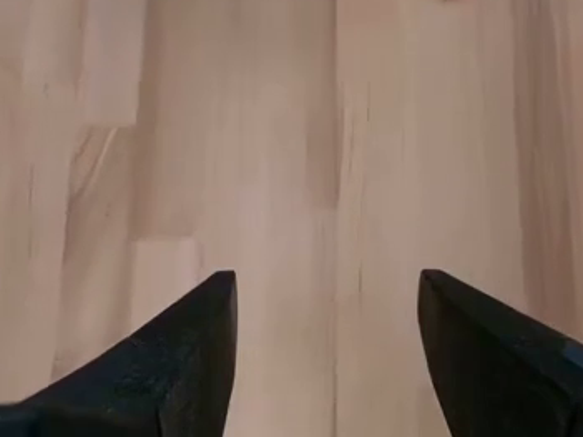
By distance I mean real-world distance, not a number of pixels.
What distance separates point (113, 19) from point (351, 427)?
0.324m

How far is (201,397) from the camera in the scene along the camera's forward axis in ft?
0.255

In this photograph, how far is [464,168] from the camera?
336 mm

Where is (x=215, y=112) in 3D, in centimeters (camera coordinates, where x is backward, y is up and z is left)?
(-36.6, 7.3, 5.2)

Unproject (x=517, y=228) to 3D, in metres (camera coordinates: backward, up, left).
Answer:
(-0.326, -0.006, -0.136)

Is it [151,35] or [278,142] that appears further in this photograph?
[151,35]

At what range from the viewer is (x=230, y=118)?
14.31 inches

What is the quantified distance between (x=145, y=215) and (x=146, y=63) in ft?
0.361

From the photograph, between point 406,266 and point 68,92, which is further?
point 68,92

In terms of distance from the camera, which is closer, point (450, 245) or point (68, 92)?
point (450, 245)

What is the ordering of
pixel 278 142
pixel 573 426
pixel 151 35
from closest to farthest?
pixel 573 426
pixel 278 142
pixel 151 35

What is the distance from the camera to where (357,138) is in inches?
13.74

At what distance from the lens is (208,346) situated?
8.0 centimetres

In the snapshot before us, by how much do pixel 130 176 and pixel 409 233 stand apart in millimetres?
189

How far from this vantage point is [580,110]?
33.2cm

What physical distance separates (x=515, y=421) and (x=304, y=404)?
0.881 feet

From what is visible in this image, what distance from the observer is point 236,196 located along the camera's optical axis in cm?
35.4

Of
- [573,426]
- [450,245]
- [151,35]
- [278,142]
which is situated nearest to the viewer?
[573,426]

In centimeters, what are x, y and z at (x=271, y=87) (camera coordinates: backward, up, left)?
(-36.3, 8.9, 1.4)

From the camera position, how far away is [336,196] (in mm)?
344

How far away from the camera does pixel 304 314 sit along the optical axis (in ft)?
1.099

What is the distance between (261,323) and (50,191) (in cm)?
17.5

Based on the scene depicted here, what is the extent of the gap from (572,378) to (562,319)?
0.924 ft
